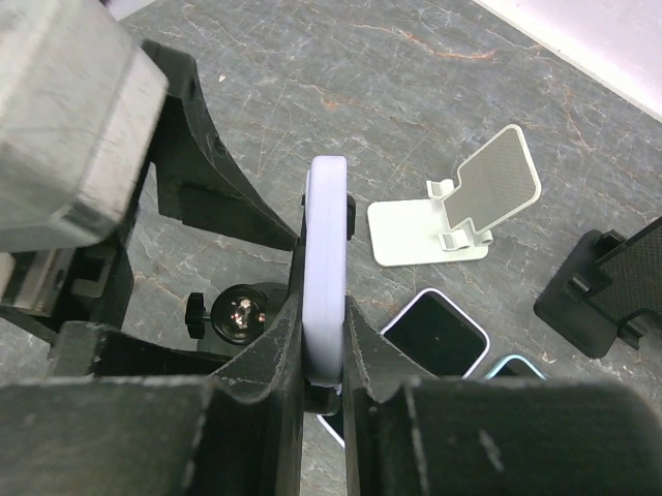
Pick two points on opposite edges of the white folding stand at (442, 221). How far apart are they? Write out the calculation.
Physical size ≈ 15.0 cm
Edge pixels: (377, 259), (534, 169)
Apparent size = √((534 − 377)² + (259 − 169)²) = 181 px
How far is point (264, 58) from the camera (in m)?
0.47
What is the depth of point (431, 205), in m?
0.40
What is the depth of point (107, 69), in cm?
7.4
